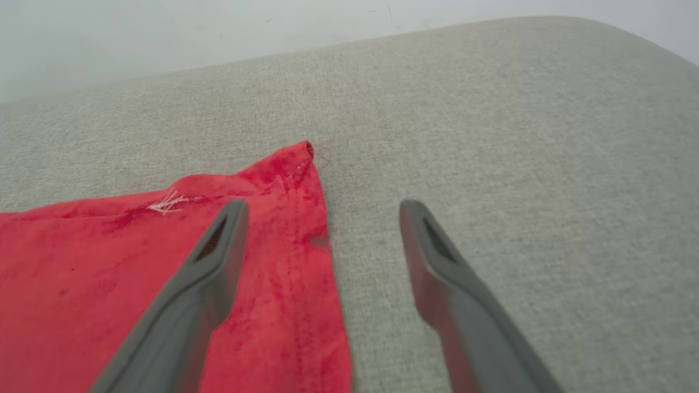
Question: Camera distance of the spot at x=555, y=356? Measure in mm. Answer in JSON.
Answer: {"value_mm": 132}

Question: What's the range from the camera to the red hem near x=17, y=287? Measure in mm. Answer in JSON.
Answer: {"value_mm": 157}

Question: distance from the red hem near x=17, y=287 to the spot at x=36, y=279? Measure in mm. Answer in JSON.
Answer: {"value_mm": 9}

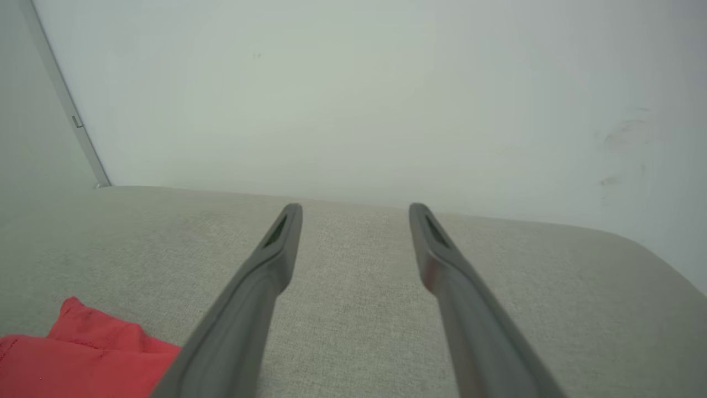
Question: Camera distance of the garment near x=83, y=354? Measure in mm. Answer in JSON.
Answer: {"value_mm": 220}

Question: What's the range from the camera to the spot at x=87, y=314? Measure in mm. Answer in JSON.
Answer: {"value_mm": 253}

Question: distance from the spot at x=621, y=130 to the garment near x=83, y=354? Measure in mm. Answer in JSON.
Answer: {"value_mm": 832}

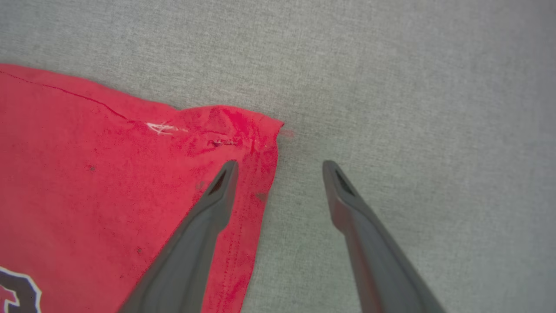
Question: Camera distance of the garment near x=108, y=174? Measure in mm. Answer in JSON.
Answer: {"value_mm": 134}

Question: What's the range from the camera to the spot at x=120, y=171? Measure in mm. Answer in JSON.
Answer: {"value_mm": 135}

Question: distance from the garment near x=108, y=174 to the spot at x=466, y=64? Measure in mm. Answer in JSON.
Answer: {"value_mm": 273}

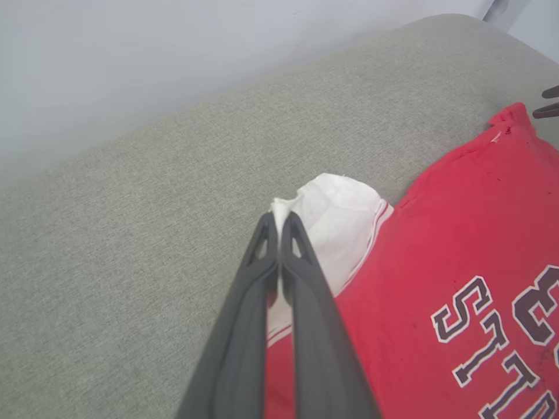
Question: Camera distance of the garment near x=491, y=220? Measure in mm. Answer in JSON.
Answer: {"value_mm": 271}

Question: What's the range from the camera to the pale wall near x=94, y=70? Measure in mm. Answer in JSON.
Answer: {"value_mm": 397}

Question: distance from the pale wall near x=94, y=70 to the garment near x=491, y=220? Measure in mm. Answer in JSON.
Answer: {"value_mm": 527}

